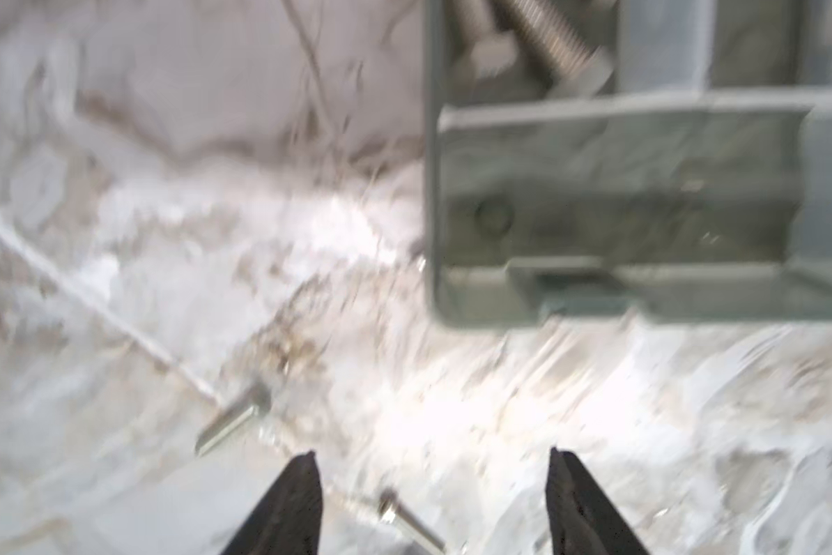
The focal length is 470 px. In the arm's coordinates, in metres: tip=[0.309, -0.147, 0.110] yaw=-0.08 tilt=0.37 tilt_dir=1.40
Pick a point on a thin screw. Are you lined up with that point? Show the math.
Thin screw: at (407, 517)
Where the gripper would land: (424, 319)
Gap right in the picture ≈ -0.008 m
Gap up in the picture ≈ -0.084 m
Picture right, in the arm's axes = (cos(yaw), sin(yaw)) = (cos(-0.08), sin(-0.08)) = (0.997, -0.080)
Picture up, in the arm's axes = (-sin(yaw), cos(yaw)) = (0.080, 0.997)
Move = gap right × picture right + gap up × picture up = -0.008 × (0.997, -0.080) + (-0.084) × (0.080, 0.997) = (-0.015, -0.083) m
New position = tip + move = (0.309, -0.147) + (-0.015, -0.083) = (0.294, -0.230) m
Distance to move = √((-0.015)² + (-0.083)²) = 0.084 m
Lined up (within 0.02 m)? 0.084 ≥ 0.02, so no
